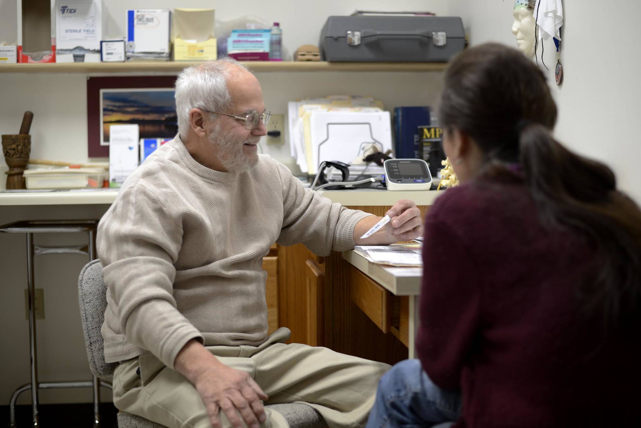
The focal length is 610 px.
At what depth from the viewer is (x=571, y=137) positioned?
1795 mm

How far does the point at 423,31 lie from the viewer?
251 centimetres

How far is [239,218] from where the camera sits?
1.41 m

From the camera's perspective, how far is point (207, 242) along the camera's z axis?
1.28 metres

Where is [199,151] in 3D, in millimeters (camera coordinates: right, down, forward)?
(-282, -146, 1416)

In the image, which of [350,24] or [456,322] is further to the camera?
[350,24]

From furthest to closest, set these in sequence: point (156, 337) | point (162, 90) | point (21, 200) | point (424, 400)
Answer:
point (162, 90), point (21, 200), point (156, 337), point (424, 400)

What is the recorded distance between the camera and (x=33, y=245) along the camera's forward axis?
7.55ft

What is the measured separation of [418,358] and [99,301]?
794 mm

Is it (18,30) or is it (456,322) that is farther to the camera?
(18,30)

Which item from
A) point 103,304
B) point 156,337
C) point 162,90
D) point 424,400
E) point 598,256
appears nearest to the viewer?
point 598,256

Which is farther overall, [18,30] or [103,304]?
[18,30]

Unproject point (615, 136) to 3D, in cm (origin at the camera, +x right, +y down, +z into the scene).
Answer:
(77, -20, 158)

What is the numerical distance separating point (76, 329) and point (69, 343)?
7 centimetres

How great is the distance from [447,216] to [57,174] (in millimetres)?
2146

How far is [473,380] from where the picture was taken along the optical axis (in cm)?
74

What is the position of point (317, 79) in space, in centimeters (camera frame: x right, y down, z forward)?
(-1, -61, 275)

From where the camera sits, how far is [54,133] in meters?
2.67

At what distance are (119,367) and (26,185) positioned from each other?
1.57m

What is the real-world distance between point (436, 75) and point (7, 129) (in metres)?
1.92

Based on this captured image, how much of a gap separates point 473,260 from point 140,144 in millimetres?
2209

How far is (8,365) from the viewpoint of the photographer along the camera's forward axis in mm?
2636

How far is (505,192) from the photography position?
0.70 m
